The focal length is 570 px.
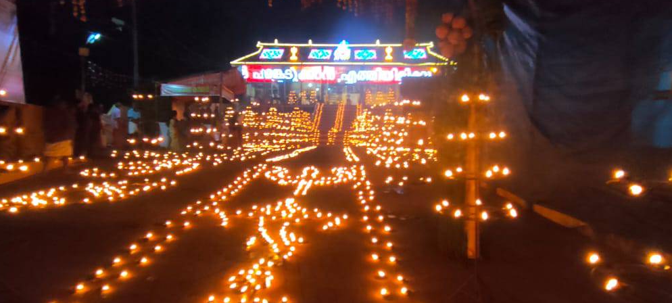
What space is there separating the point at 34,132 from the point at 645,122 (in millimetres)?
12110

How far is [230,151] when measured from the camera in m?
21.6

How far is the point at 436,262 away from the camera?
5.71 meters

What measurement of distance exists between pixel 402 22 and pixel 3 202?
7.80m

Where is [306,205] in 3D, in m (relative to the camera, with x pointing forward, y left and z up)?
(9.16, 0.48, -0.88)

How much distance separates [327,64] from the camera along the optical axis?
3417 cm

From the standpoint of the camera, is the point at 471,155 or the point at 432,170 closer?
the point at 471,155

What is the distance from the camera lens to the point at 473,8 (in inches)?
184

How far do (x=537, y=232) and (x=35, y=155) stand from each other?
10.8 metres

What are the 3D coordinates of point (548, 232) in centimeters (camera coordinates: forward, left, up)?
(707, -264, -100)

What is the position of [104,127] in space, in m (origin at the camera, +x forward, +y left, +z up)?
(20.65, 8.50, 0.88)

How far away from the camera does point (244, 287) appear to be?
4871 millimetres

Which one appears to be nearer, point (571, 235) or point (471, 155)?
point (471, 155)

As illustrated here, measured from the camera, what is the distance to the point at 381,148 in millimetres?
23734

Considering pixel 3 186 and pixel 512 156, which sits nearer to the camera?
pixel 512 156

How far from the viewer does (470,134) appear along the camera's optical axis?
484 cm

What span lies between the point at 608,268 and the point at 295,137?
27764mm

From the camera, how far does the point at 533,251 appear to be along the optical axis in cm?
614

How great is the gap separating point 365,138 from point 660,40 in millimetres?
24495

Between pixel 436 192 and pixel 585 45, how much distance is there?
2349mm

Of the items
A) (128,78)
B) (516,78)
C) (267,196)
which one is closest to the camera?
(516,78)

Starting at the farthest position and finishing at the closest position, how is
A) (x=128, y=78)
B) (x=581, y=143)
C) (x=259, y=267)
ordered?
(x=128, y=78), (x=581, y=143), (x=259, y=267)

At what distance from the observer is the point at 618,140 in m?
5.92
